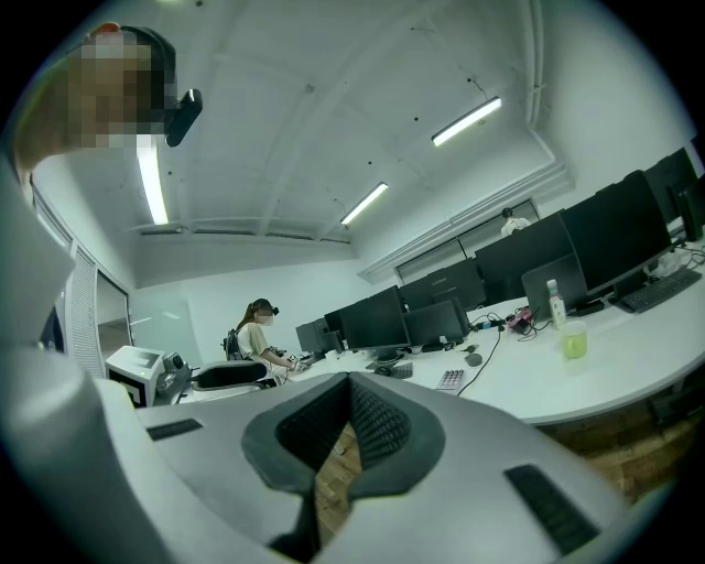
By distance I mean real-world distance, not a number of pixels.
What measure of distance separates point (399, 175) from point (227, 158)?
3158 millimetres

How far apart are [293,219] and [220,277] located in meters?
1.82

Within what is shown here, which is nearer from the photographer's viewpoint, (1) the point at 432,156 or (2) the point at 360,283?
(1) the point at 432,156

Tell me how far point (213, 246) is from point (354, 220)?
11.143ft

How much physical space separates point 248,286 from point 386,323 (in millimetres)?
2841

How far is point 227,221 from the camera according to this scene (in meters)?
2.83

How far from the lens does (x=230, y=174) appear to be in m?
1.96

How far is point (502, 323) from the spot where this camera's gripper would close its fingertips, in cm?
105.9

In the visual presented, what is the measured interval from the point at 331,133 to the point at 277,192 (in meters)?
1.28

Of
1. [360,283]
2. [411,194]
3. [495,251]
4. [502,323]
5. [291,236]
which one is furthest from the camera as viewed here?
[360,283]

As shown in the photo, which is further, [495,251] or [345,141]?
[345,141]

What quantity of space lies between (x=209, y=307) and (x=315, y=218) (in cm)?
291.0

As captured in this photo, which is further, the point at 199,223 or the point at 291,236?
the point at 291,236

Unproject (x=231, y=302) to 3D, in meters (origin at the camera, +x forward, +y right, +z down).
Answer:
(2.536, -2.071, 0.287)

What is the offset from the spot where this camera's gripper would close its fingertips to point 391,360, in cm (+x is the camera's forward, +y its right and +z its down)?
(89.5, 26.9, 42.9)

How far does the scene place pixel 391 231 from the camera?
4061mm

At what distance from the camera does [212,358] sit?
6.572 ft

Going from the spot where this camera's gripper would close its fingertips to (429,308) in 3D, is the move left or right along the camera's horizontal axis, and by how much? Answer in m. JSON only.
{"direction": "right", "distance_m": 0.489}

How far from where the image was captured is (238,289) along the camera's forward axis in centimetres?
269.1

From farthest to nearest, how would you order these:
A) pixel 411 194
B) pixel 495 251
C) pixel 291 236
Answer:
1. pixel 291 236
2. pixel 411 194
3. pixel 495 251

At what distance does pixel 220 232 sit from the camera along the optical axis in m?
2.88

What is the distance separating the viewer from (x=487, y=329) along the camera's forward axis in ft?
2.47

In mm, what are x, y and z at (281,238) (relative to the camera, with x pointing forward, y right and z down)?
(3693, -1641, -1123)

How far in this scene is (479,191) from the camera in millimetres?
2479

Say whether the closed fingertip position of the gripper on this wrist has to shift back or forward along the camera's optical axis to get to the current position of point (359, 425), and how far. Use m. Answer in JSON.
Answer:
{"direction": "back", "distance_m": 0.023}

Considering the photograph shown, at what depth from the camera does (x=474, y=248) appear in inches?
128.57

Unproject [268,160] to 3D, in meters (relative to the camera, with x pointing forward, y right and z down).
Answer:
(2.014, -1.249, -1.903)
